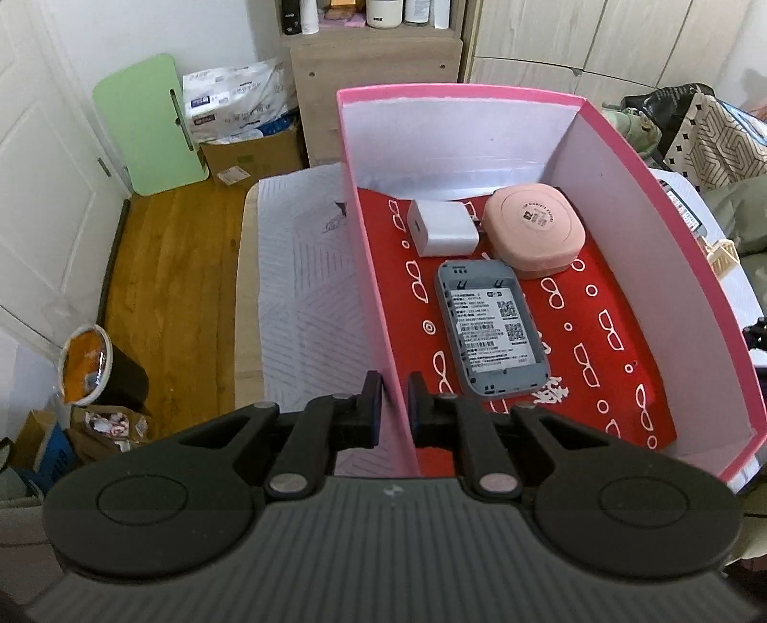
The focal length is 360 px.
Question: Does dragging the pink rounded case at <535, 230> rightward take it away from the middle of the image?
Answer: yes

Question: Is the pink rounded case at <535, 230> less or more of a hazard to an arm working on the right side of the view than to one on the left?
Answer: more

